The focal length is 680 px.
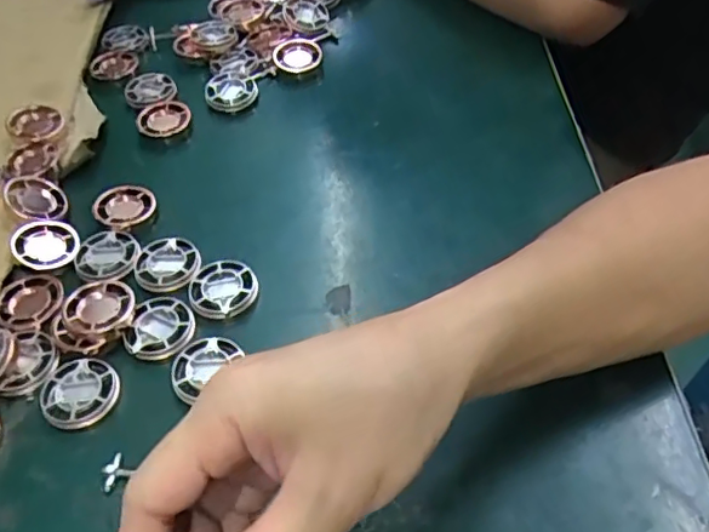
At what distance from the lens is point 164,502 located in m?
0.22

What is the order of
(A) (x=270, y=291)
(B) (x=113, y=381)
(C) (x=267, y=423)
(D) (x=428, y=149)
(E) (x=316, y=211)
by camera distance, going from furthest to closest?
(D) (x=428, y=149)
(E) (x=316, y=211)
(A) (x=270, y=291)
(B) (x=113, y=381)
(C) (x=267, y=423)

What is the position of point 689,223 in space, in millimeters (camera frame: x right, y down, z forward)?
(156, -20, 320)

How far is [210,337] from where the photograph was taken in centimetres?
37.3

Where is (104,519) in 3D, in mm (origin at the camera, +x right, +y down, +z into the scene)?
(-118, 119, 321)

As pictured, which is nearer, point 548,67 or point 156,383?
point 156,383

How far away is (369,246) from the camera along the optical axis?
42.9 centimetres

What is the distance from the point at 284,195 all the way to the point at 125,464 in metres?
0.20

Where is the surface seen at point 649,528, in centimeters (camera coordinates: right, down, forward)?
(13.1, 11.7, 30.7)

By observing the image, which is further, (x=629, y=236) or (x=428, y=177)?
(x=428, y=177)

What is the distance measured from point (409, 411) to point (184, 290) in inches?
8.53

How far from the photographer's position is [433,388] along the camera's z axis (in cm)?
23.0

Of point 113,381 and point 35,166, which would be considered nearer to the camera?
point 113,381

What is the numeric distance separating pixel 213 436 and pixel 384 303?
0.20 m

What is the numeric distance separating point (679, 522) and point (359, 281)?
205mm

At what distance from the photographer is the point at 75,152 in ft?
1.55

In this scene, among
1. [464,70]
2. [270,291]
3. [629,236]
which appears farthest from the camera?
[464,70]

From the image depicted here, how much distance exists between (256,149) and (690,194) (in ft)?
0.93

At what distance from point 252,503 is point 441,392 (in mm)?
88

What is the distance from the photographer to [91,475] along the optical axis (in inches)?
13.15

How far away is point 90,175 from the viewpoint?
46.9 cm

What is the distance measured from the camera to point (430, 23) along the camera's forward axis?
59.2 cm

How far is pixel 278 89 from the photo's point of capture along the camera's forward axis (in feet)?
1.76
